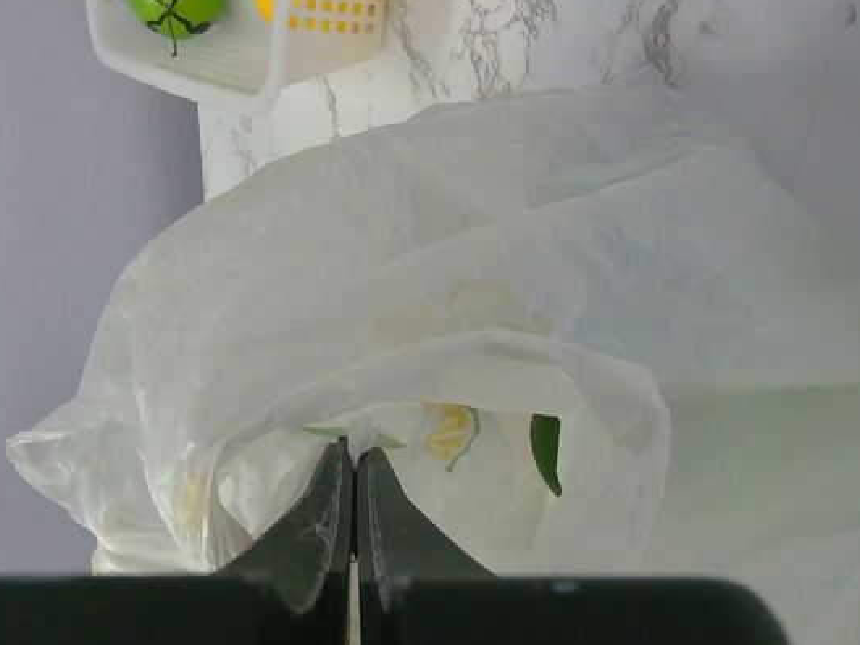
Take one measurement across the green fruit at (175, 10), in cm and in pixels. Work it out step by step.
True size ≈ 7.2 cm
Opposite edges: (134, 10), (221, 10)
Apparent size = 221 - 134 = 87 px
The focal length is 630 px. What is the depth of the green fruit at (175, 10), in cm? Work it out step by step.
Distance = focal length * true size / apparent size = 630 * 7.2 / 87 = 52.1 cm
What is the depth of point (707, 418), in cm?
26.4
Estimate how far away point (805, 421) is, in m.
0.260
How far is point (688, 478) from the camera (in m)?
0.264
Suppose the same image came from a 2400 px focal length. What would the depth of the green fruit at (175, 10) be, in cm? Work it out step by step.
Distance = focal length * true size / apparent size = 2400 * 7.2 / 87 = 198.6 cm
